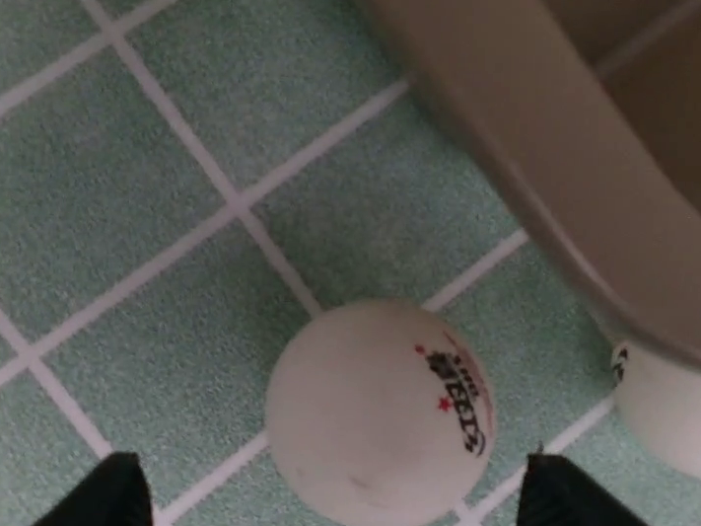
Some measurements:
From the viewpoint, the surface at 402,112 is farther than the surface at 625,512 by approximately 0.08 m.
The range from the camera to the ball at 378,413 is 0.14 m.
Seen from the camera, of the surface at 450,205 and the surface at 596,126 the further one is the surface at 450,205.
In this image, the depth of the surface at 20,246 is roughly 0.16 m.
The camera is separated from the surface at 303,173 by 0.18 m.
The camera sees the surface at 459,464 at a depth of 0.14 m.
